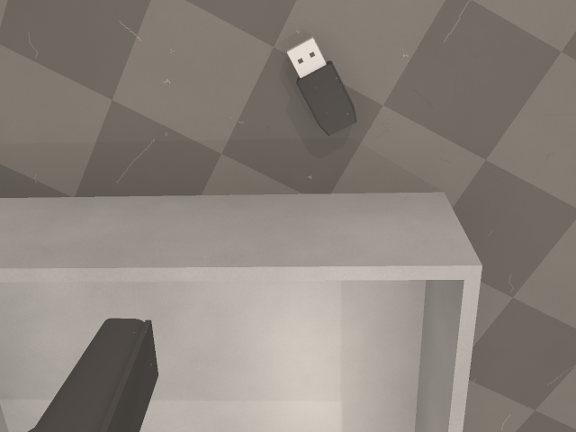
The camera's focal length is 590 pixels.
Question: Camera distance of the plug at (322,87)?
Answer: The camera is separated from the plug at (322,87) by 238 mm.

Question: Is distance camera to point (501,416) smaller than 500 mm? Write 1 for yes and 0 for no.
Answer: 1

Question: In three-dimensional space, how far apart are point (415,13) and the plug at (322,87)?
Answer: distance from point (415,13) to the plug at (322,87) is roughly 47 mm

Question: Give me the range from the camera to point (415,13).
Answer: The camera sees point (415,13) at a depth of 234 mm.

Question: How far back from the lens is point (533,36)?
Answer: The estimated depth of point (533,36) from the camera is 235 mm.

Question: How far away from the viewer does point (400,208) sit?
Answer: The camera depth at point (400,208) is 250 mm.

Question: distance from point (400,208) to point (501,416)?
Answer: Going straight from point (400,208) to point (501,416) covers 146 mm.

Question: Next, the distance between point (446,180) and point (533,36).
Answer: Going straight from point (446,180) to point (533,36) covers 68 mm.

